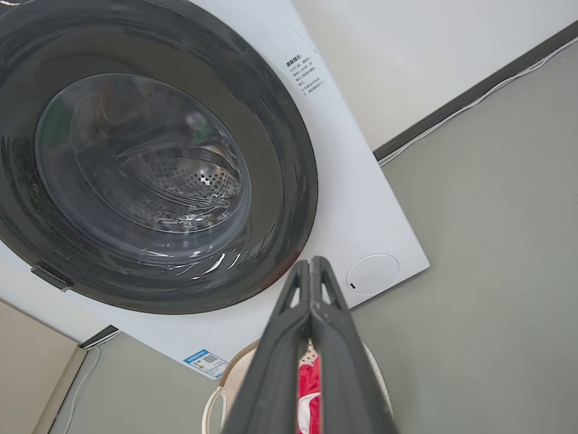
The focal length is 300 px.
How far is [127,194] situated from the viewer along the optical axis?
519mm

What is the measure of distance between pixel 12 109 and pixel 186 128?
21.7cm

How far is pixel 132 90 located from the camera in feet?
1.34

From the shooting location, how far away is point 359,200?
1.660 feet

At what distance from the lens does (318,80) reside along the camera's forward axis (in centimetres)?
39.6

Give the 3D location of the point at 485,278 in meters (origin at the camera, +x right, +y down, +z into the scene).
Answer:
(0.387, 0.121, 0.555)

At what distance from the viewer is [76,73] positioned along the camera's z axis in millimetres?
374

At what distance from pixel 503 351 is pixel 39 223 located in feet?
2.56

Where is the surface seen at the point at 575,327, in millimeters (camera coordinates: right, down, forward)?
(440, 170, 413)

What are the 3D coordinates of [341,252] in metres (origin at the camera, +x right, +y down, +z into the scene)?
(0.103, 0.071, 0.573)

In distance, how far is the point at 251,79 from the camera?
0.36 m

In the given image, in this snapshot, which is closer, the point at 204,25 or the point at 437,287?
the point at 204,25

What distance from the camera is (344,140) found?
442 mm

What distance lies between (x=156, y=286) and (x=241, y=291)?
0.518 feet

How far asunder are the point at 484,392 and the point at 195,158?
588 millimetres

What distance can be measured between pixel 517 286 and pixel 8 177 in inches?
33.42

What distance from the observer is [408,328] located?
58.3cm

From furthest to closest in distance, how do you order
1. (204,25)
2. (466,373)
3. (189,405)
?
(189,405) → (466,373) → (204,25)

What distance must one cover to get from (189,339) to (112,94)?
537mm

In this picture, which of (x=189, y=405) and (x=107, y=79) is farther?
(x=189, y=405)

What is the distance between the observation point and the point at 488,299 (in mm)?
525

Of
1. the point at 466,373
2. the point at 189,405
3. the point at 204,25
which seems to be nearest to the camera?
the point at 204,25
